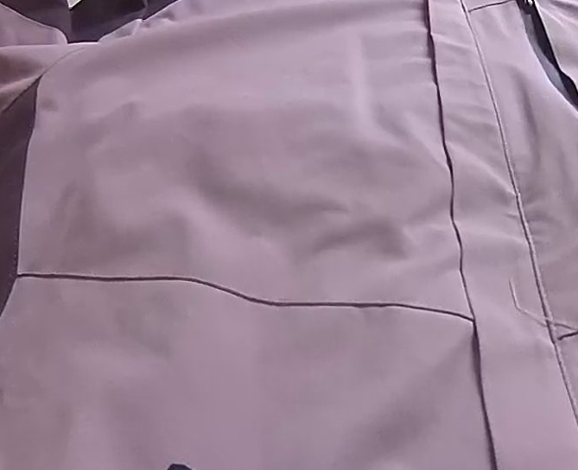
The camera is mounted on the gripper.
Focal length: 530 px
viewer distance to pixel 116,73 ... 26.4 cm
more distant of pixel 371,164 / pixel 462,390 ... pixel 371,164
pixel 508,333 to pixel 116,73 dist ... 22.9 cm
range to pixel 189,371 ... 14.6 cm
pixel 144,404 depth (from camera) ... 14.0 cm
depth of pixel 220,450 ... 12.4 cm
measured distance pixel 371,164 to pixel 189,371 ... 10.5 cm
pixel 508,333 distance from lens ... 14.2 cm
